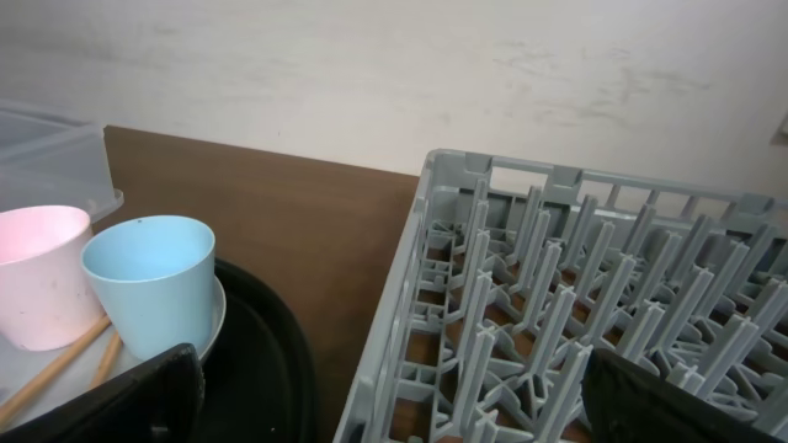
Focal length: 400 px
### To keep clear of the blue cup, which way should the gripper head, left or right, from the camera's view?
Right.

### Which image half, right or left, should the arm drop a lid in so it is on the other side from the blue cup?
Right.

